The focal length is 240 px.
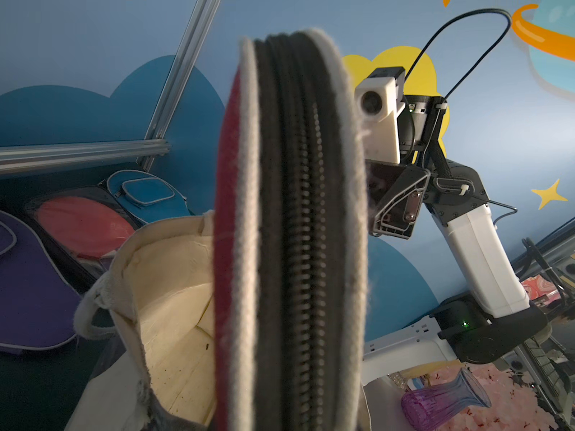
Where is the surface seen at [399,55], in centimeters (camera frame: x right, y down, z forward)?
(24.5, -32.7, 55.9)

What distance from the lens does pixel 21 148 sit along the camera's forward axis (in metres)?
0.411

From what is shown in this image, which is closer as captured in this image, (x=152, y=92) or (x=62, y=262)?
(x=62, y=262)

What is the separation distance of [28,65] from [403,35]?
0.698 m

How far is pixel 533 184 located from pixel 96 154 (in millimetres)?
1001

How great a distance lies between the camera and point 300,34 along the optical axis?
0.071 meters

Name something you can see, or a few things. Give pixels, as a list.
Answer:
- clear-packed red paddle [83,224]

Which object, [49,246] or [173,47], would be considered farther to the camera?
[173,47]

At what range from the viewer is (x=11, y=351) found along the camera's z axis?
0.284 metres

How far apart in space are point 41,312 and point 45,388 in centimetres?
9.6

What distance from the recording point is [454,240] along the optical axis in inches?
13.60

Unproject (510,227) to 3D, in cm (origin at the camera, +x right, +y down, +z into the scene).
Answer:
(55.3, 2.8, 62.1)

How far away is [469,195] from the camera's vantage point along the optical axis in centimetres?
32.1

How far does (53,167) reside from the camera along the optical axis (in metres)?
0.461

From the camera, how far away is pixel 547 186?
580 millimetres

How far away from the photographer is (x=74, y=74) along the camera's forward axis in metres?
0.453

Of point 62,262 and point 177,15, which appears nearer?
point 62,262

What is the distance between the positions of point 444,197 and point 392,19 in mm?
426
